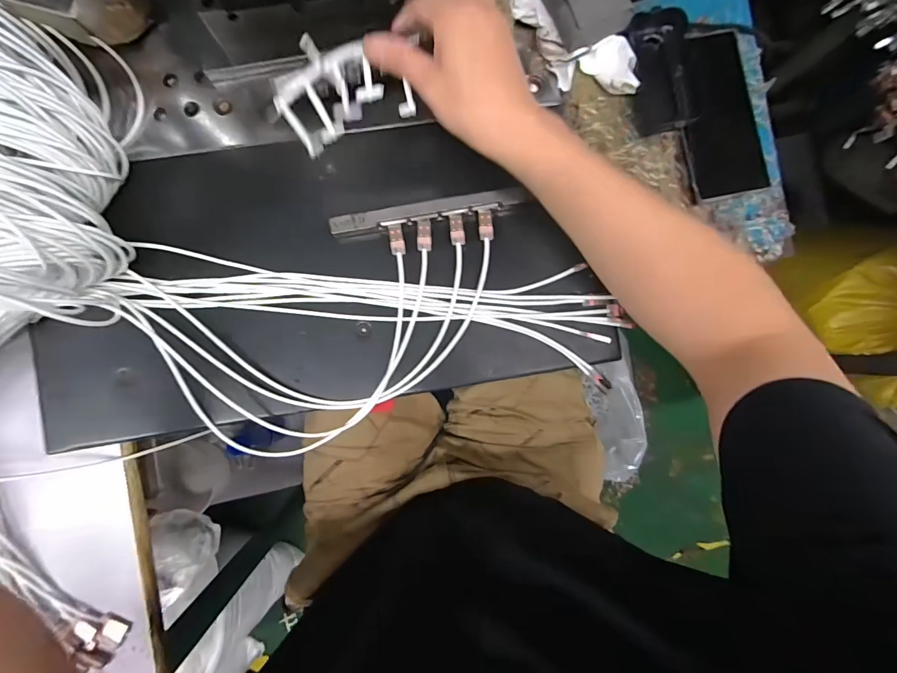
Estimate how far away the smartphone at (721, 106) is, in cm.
38.1
